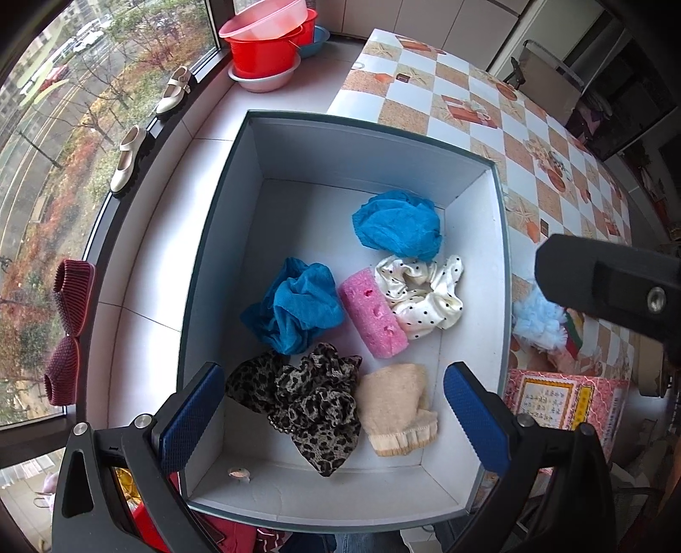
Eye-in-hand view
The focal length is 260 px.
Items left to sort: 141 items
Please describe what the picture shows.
The picture shows an open box on a tiled floor beside a window, holding a pink sponge, crumpled blue items, scrunchie-like fabric pieces and a beige sock, with gripper jaws in the foreground.

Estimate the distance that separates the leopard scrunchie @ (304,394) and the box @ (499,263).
It comes to 16.8 cm.

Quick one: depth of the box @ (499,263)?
Looks like 16.0 cm.

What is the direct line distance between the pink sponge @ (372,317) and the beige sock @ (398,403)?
~7.1 cm

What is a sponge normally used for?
A sponge is normally used for washing and wiping surfaces or dishes.

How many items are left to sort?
There are 141 items left to sort.

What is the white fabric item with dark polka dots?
A hair scrunchie

